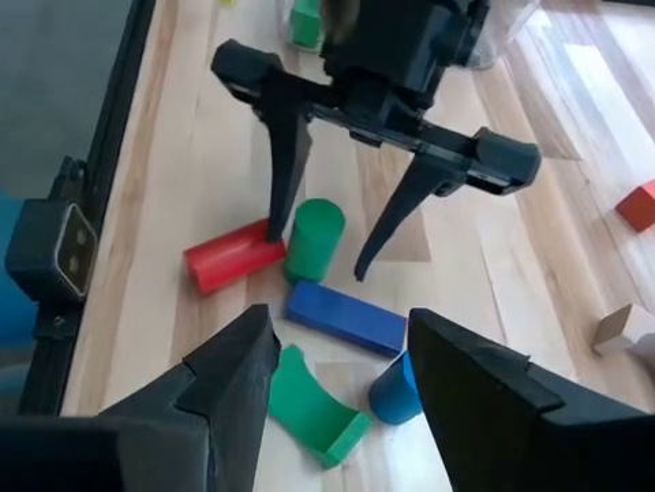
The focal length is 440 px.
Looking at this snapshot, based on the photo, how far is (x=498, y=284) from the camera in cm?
32.9

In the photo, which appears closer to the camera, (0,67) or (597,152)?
(597,152)

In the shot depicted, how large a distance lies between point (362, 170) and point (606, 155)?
0.805 ft

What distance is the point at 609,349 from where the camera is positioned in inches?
12.13

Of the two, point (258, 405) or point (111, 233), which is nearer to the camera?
point (258, 405)

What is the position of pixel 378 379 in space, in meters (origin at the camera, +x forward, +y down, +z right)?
(0.261, 0.077, 0.029)

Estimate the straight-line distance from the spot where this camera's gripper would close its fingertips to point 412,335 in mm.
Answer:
16

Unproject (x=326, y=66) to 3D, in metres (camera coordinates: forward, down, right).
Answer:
(0.221, -0.089, -0.001)

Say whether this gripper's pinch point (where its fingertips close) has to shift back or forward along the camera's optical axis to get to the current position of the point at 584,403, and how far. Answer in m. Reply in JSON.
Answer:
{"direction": "back", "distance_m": 0.047}

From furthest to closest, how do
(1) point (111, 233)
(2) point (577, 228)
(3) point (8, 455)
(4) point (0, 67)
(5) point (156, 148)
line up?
(4) point (0, 67) → (2) point (577, 228) → (5) point (156, 148) → (1) point (111, 233) → (3) point (8, 455)

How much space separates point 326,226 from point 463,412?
0.18 meters

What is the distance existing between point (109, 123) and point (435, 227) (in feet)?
0.87

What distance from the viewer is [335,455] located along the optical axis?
0.718ft

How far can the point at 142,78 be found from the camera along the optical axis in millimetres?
371

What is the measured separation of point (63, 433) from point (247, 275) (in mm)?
261

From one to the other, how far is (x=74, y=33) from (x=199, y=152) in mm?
1644

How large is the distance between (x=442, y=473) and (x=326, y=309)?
0.11 meters

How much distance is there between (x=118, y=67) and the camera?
0.37 metres

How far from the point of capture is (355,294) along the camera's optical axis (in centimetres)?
30.2

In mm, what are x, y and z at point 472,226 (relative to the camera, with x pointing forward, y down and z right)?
(354, -15, 113)

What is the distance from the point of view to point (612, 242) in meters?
0.37

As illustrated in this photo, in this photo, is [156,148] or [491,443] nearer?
[491,443]

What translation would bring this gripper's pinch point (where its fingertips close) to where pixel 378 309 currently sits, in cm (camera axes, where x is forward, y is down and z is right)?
(17.4, 2.1, 2.8)

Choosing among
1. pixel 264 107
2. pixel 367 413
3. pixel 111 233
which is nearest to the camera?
pixel 264 107

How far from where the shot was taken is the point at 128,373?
0.25 m

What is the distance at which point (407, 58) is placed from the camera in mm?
186

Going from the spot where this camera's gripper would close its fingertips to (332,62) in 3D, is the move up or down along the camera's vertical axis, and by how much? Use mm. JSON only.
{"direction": "up", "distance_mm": 106}
